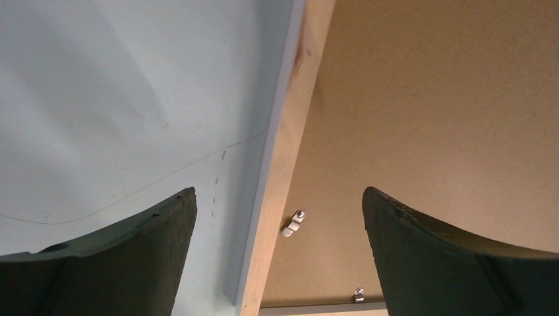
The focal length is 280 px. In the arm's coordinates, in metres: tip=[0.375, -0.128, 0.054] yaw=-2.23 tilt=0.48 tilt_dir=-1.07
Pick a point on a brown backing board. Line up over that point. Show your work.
Brown backing board: at (432, 128)
Going straight down, the gripper lands at: (266, 162)
Offset right in the picture ~ 0.119 m
Offset up in the picture ~ 0.015 m
Picture right, in the arm's axes = (cos(yaw), sin(yaw)) = (cos(-2.23), sin(-2.23)) = (-0.612, -0.790)
Picture up, in the arm's axes = (-sin(yaw), cos(yaw)) = (0.790, -0.612)
Move = offset right * picture right + offset up * picture up = 0.119 * (-0.612, -0.790) + 0.015 * (0.790, -0.612) = (-0.061, -0.103) m
Goal = tip + move = (0.375, -0.128) + (-0.061, -0.103) = (0.314, -0.231) m
Distance to move = sqrt((-0.061)**2 + (-0.103)**2) = 0.120 m
Lined up before the move (within 0.02 m)? 0.120 >= 0.02, so no
